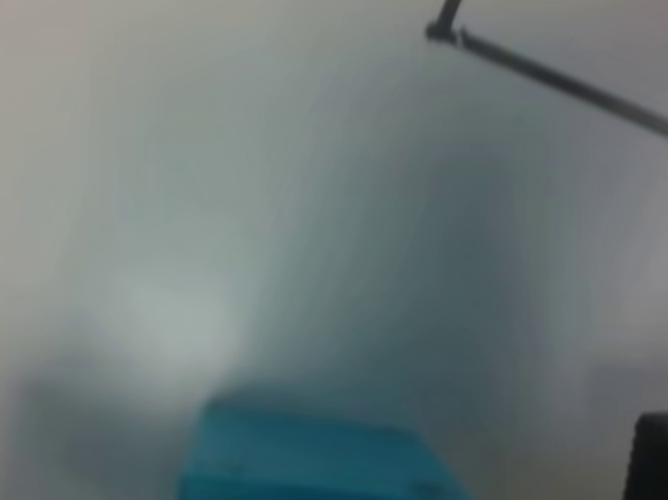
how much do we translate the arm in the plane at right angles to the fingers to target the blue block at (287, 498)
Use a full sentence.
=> In the plane normal to the approach direction, the tool must move to align with the blue block at (287, 498) by 0.1 cm to the right and 0.3 cm down.
